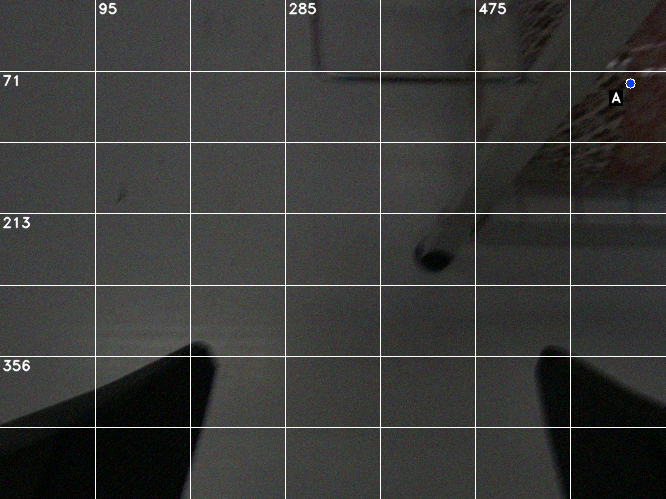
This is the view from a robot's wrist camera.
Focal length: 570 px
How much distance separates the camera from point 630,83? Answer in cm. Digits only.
26.1
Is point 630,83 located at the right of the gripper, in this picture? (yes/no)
yes
